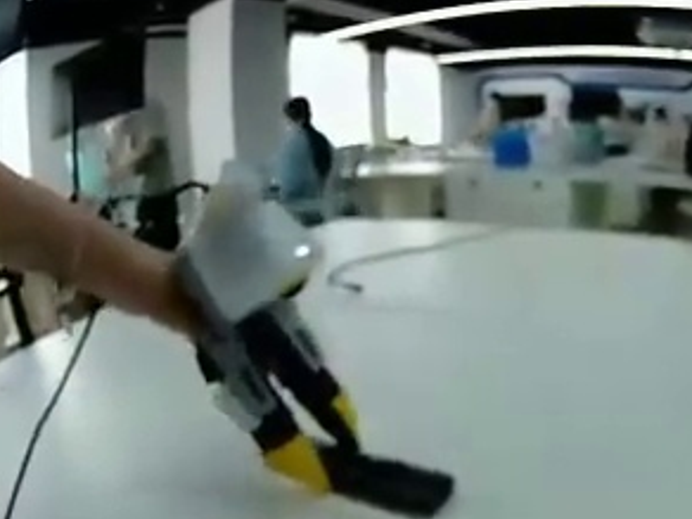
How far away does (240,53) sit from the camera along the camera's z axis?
3.81 meters

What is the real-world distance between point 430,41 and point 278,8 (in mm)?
1977

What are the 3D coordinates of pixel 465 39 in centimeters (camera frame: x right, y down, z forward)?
(112.5, -244.8, 505.3)

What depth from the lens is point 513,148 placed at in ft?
10.87

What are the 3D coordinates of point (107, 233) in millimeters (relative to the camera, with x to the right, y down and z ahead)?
(-161, -23, 310)

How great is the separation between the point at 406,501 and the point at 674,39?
539.6 centimetres

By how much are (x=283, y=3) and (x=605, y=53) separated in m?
3.15

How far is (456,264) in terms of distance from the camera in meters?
0.85

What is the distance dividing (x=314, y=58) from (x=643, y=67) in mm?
3291

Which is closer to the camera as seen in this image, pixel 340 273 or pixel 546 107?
pixel 340 273

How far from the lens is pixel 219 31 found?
12.313 feet

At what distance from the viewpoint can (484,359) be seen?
0.48m

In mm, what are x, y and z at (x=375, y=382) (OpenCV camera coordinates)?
(26, 116, 467)

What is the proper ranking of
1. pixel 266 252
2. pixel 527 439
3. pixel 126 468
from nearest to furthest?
pixel 266 252
pixel 527 439
pixel 126 468

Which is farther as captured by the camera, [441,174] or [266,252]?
[441,174]

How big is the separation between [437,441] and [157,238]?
2325mm

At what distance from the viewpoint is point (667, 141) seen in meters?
3.28

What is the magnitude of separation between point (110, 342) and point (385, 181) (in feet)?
10.10

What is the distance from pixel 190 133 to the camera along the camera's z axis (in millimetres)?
4150

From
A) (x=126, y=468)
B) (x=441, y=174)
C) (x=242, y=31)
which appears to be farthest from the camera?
(x=242, y=31)

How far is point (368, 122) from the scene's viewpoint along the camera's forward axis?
5.45 metres

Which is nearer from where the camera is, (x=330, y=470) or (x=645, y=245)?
(x=330, y=470)

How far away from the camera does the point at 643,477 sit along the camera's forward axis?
26.7 centimetres
